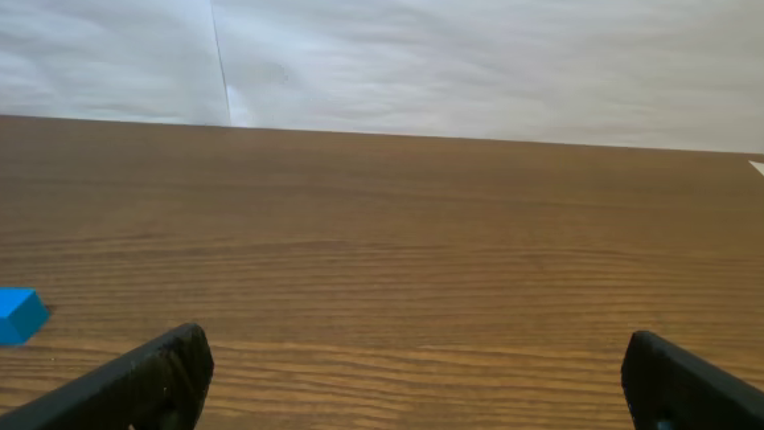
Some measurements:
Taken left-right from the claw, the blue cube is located 26.4 cm to the left.
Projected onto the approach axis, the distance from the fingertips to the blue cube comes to 14.4 cm.
